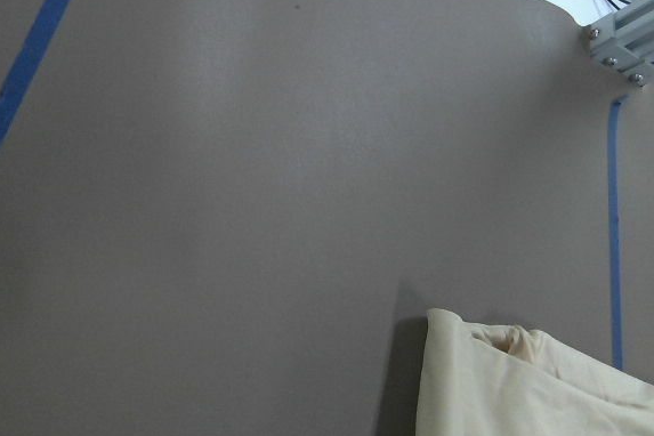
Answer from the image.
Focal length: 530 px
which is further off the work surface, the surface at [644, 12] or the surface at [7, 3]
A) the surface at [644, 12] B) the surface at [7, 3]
A)
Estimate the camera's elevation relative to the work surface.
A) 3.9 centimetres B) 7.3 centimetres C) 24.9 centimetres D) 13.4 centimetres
C)
